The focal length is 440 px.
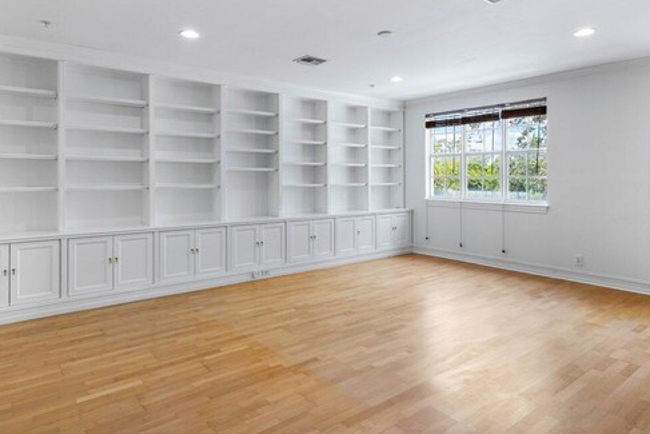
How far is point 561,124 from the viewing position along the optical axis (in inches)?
215

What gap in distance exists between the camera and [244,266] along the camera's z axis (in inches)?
220

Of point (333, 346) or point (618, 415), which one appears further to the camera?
point (333, 346)

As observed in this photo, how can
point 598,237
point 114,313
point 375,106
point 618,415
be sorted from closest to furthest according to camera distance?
1. point 618,415
2. point 114,313
3. point 598,237
4. point 375,106

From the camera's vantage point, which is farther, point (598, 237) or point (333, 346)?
point (598, 237)

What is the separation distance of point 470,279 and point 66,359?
4.32 metres

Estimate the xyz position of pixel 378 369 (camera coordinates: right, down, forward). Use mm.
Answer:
(362, 1020, 3038)

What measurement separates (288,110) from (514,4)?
12.2ft

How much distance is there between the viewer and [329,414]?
2487 mm

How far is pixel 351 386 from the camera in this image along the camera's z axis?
280 cm

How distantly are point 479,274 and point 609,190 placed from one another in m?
1.83

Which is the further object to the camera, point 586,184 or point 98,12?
point 586,184

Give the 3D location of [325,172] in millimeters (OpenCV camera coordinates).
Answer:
(3, -660, 6516)

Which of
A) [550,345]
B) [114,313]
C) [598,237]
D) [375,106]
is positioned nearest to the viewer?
[550,345]

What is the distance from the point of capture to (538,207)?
576cm

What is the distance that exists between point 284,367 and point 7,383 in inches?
69.3

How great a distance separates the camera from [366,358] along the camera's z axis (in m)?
3.22

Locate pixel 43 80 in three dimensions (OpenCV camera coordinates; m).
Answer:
(-2.87, -1.39, 4.49)

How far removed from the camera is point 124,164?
5.06 meters

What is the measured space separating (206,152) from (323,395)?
380 cm

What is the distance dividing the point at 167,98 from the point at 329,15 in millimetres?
2722

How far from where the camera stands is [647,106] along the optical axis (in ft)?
15.4

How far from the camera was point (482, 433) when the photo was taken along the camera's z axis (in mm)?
2280
